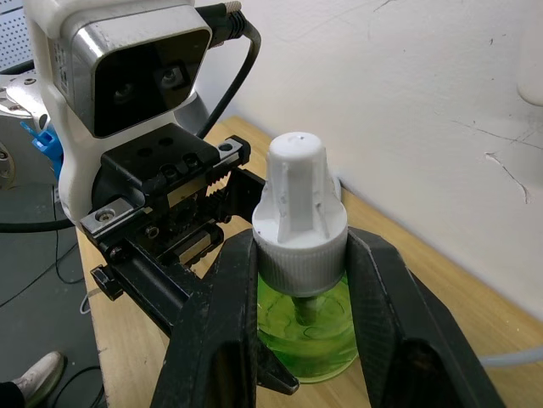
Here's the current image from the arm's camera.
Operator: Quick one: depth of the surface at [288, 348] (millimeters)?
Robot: Estimated at 108 mm.
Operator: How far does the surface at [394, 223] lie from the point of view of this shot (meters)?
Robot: Depth: 0.353 m.
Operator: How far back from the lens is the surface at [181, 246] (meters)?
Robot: Estimated at 0.148 m.
